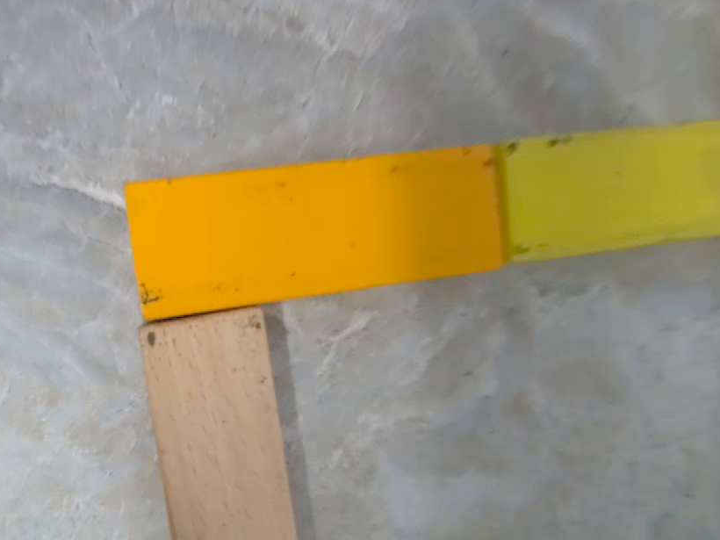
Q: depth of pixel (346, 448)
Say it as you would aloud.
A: One hundred fifty-five millimetres
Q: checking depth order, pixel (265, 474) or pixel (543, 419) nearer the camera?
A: Pixel (265, 474)
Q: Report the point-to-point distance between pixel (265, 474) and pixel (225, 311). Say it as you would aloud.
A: Thirty-seven millimetres
